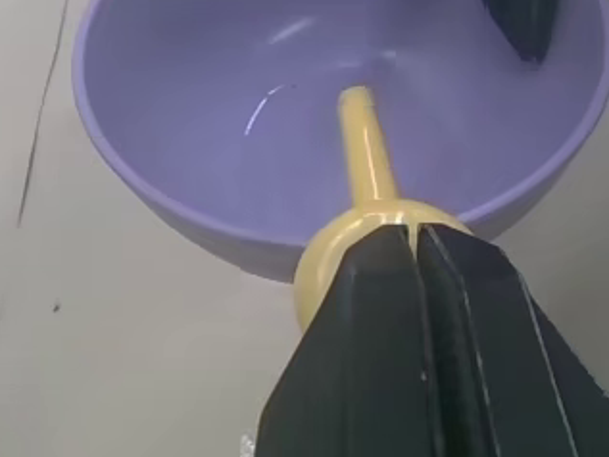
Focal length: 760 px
farther from lens, the spot at pixel x=454, y=39 or the spot at pixel x=494, y=267: the spot at pixel x=454, y=39
camera-to-pump spout at x=364, y=144 distance: 5.4 in
the spot at pixel x=519, y=20 distance to camera: 7.7 in
